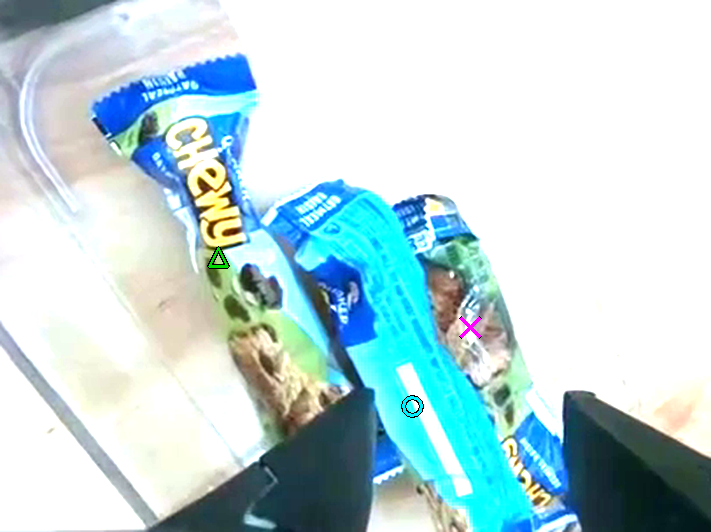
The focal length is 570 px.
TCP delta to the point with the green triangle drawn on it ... 6.1 cm to the left / 2.0 cm up / 4.4 cm forward
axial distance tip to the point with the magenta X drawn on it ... 7.1 cm
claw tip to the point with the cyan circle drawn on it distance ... 5.7 cm
